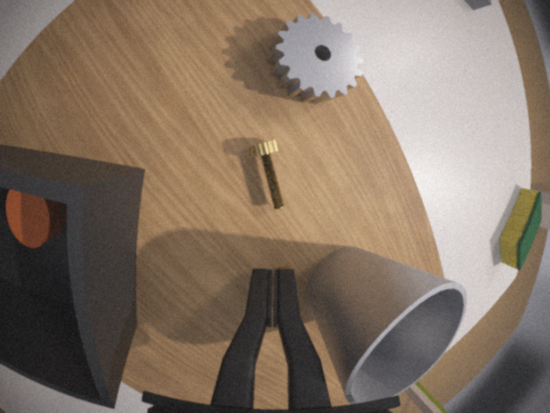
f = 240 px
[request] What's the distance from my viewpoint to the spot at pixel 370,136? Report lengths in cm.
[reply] 14.4 centimetres
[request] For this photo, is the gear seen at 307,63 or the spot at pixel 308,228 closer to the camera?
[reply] the gear seen at 307,63
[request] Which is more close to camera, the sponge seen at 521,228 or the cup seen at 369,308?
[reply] the cup
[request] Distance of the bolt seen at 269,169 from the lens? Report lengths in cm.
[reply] 12.2 centimetres
